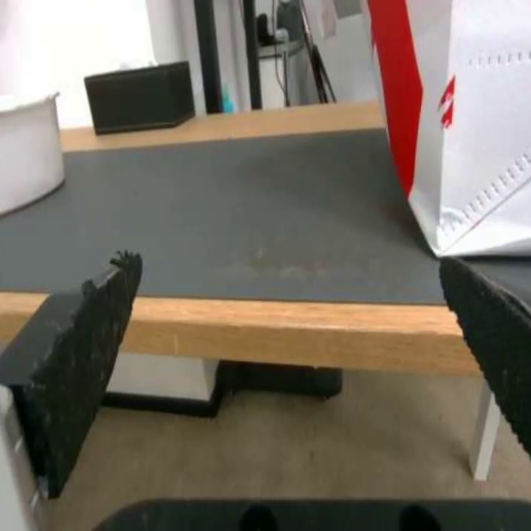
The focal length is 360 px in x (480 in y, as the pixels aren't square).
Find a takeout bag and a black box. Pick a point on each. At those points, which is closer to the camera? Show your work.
Takeout bag: at (498, 87), depth ≈ 21.9 cm
Black box: at (144, 98), depth ≈ 77.3 cm
Comparison: 21.9 < 77.3
Answer: takeout bag
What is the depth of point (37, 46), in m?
0.910
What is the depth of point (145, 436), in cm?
122.9
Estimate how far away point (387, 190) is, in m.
0.369
